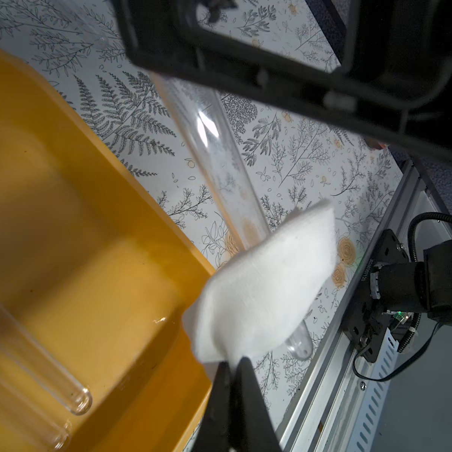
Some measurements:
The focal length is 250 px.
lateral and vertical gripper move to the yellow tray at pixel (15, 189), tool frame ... 15.3 cm left; 2.8 cm up
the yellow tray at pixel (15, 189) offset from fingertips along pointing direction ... 10.9 cm
